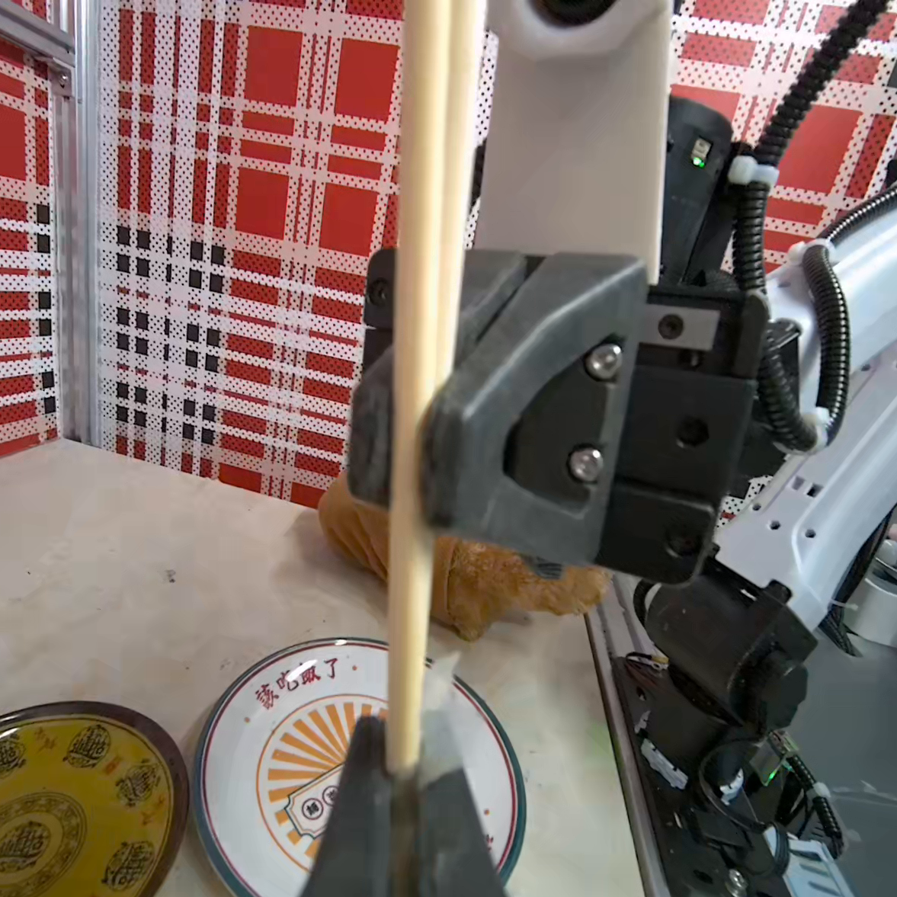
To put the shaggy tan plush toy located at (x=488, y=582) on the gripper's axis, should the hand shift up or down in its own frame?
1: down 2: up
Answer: 1
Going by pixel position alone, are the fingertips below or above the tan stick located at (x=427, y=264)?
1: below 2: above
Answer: 1
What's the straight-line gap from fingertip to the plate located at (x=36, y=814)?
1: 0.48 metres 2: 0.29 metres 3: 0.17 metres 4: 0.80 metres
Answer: 2
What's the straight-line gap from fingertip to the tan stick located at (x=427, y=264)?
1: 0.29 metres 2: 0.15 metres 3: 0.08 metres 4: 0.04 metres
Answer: 3
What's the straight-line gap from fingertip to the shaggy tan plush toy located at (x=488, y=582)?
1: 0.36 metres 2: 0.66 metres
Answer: 1
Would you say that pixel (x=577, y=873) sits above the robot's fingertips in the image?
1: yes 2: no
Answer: 2
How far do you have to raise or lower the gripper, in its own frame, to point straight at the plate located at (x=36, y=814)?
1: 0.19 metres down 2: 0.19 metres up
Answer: 1
